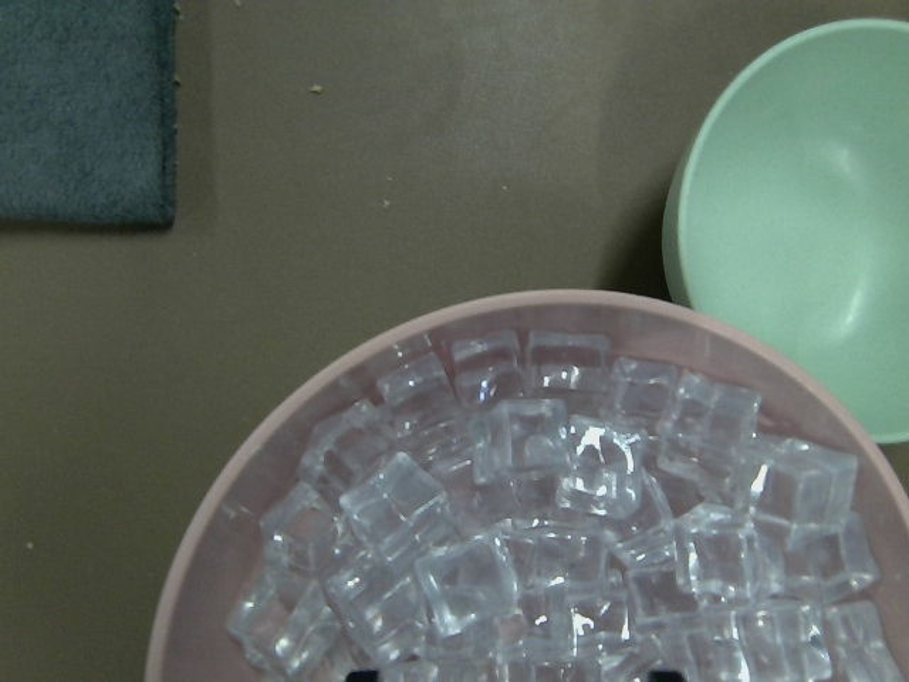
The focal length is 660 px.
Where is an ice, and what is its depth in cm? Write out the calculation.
Position in the image: (487, 361)
Edge pixels: (454, 373), (518, 365)
Apparent size = sqrt((518 - 454)^2 + (373 - 365)^2) = 64 px
Actual size ≈ 1.9 cm
Distance from the camera = focal length * actual size / apparent size = 660 * 1.9 / 64 = 19.6 cm
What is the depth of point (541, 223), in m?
0.258
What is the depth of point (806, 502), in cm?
17.8
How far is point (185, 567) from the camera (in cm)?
15.1
